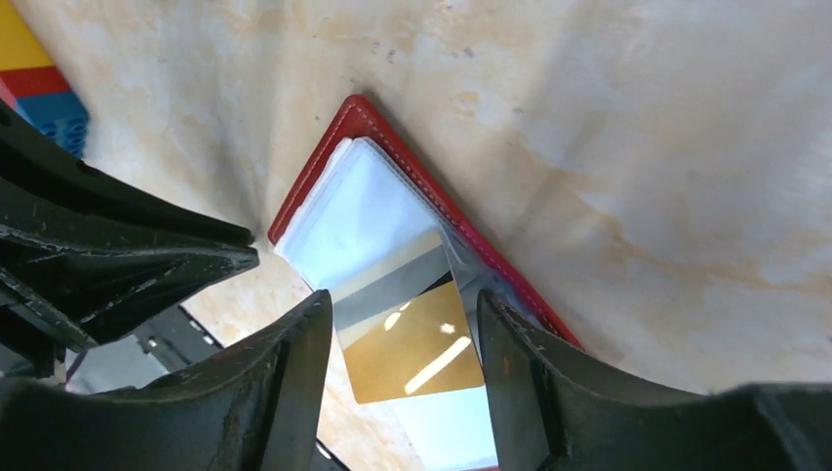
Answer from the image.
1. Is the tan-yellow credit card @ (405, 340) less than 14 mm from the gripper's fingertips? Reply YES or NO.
NO
